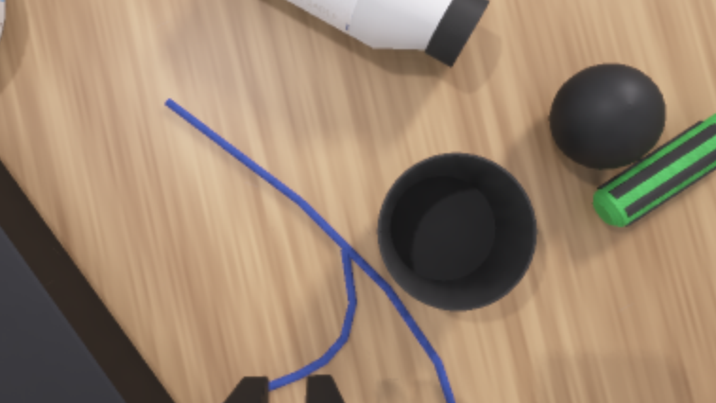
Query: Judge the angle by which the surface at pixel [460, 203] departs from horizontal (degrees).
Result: Approx. 0 deg
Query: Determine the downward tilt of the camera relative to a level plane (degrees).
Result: Approx. 88 deg
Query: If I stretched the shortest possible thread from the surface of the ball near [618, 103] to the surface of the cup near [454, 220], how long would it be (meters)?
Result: Approx. 0.029 m
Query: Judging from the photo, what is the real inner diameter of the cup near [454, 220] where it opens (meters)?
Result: Approx. 0.056 m
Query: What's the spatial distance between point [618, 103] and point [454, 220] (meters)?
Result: Approx. 0.081 m
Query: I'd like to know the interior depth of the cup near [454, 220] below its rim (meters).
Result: Approx. 0.042 m
